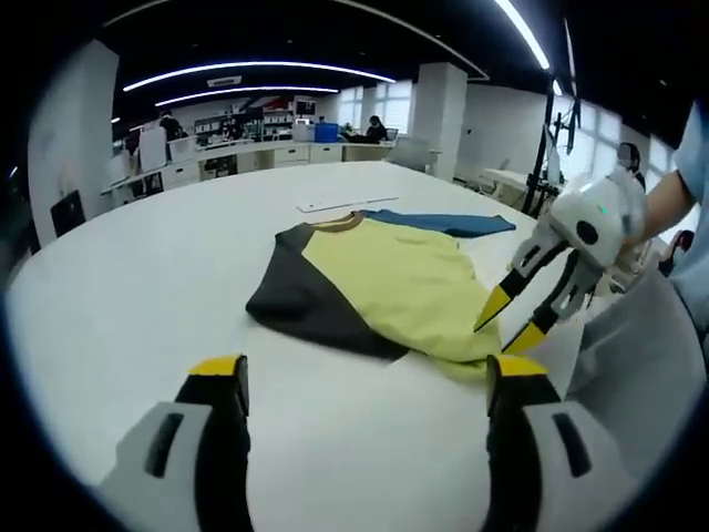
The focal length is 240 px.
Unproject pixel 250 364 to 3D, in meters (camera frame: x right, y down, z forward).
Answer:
(-0.114, 0.103, 0.198)

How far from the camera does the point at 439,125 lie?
11.683 ft

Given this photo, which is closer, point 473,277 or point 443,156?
point 473,277

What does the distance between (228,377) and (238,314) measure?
19.5 cm

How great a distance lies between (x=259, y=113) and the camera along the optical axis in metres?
4.78

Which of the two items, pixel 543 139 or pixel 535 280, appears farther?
pixel 543 139

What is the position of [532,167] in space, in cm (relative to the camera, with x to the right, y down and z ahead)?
(324.1, -181.2, 339.8)

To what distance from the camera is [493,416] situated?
0.07m

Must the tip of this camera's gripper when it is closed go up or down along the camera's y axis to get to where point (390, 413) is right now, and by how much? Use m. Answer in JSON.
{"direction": "down", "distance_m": 0.081}

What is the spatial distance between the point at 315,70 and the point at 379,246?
6.20m

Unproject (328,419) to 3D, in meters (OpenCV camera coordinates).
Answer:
(-0.031, 0.133, 0.163)

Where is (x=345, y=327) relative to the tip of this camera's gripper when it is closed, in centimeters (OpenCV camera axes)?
(-1.8, 1.9, 11.5)

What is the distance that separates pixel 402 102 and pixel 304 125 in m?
3.52

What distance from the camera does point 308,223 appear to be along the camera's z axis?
1.531ft

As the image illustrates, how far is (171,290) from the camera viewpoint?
261 mm

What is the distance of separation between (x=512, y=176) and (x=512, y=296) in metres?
2.53

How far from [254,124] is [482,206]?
20.465ft

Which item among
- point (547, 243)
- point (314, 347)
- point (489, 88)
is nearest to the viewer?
point (547, 243)

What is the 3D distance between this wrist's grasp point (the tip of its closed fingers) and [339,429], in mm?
94

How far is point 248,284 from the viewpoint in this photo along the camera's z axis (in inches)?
11.63

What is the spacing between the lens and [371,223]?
1.498 feet

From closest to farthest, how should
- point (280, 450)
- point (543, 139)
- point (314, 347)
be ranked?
point (280, 450)
point (314, 347)
point (543, 139)

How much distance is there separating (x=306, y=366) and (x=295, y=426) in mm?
65

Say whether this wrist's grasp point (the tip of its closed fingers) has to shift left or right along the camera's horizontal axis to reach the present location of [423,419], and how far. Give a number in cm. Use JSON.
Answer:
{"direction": "right", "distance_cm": 5.3}

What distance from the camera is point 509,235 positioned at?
519mm

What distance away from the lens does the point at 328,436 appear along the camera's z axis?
0.15 metres

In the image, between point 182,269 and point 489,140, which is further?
point 489,140
